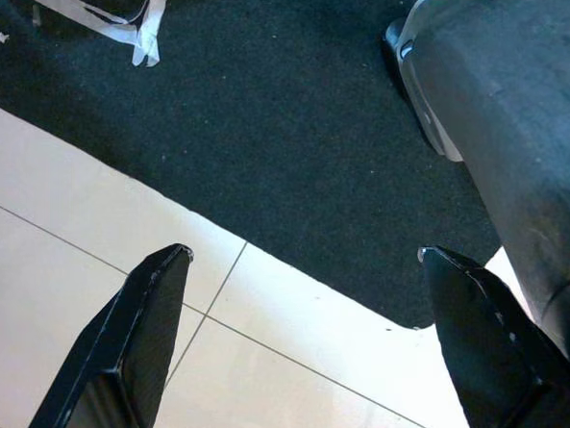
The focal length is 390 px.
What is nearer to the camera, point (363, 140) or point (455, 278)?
point (455, 278)

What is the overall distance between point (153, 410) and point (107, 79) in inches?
24.00

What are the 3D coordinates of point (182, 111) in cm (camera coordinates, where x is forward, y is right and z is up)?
(59.1, -15.9, 16.1)

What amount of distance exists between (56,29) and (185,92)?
215mm

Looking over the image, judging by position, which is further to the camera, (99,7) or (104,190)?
(104,190)

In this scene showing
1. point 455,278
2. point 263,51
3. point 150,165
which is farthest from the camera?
point 150,165

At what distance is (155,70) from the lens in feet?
1.874

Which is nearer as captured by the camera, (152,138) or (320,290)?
(152,138)

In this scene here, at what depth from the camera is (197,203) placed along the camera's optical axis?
0.672 metres

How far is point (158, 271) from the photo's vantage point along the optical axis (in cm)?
8.9

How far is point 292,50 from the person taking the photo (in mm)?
544

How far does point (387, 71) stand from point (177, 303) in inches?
21.21

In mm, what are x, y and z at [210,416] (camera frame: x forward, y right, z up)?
(871, -169, -459)

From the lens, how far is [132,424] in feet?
0.245

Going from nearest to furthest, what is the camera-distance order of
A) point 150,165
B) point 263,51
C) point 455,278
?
1. point 455,278
2. point 263,51
3. point 150,165

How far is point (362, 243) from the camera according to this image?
669 millimetres

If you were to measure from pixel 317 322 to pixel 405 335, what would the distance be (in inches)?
6.64

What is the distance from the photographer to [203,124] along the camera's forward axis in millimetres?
599

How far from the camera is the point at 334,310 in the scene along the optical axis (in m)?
0.729

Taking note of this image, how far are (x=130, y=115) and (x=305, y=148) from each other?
11.08 inches

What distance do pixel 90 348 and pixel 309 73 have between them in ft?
1.797

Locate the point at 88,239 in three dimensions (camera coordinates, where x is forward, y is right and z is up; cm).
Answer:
(69.4, -35.6, -4.5)

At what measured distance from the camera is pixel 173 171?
0.650m
